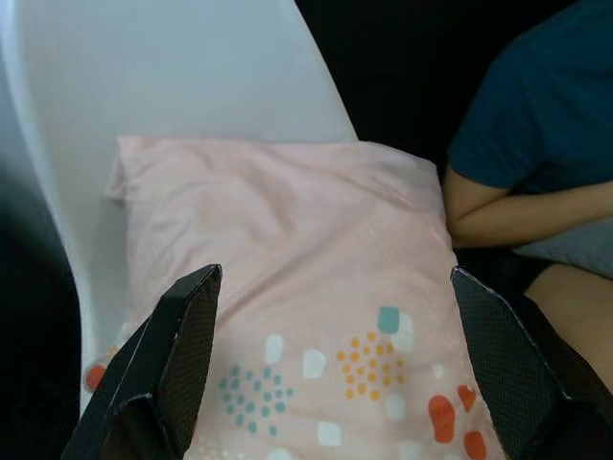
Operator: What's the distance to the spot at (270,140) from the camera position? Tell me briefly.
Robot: Along the camera's viewing axis, the spot at (270,140) is 46.3 cm out.
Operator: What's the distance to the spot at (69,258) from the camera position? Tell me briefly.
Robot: Along the camera's viewing axis, the spot at (69,258) is 46.4 cm out.
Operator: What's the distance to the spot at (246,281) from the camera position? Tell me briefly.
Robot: Along the camera's viewing axis, the spot at (246,281) is 35.1 cm out.
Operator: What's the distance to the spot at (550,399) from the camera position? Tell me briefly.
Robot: Along the camera's viewing axis, the spot at (550,399) is 6.9 cm out.
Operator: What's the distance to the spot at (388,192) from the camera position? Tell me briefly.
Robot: Along the camera's viewing axis, the spot at (388,192) is 41.7 cm out.
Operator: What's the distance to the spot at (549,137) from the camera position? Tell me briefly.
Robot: Along the camera's viewing axis, the spot at (549,137) is 48.0 cm out.
